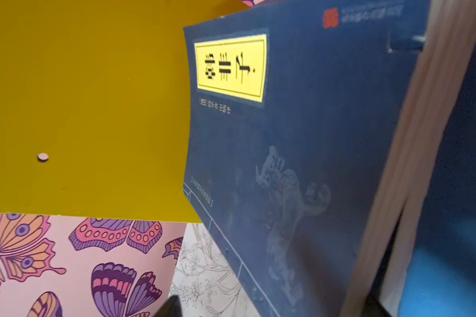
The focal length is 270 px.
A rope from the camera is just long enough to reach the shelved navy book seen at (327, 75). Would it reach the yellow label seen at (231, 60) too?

no

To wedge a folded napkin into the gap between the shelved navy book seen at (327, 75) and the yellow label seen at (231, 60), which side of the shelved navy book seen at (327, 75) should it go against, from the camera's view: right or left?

left

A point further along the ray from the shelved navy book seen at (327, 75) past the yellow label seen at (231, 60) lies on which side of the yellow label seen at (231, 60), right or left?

left

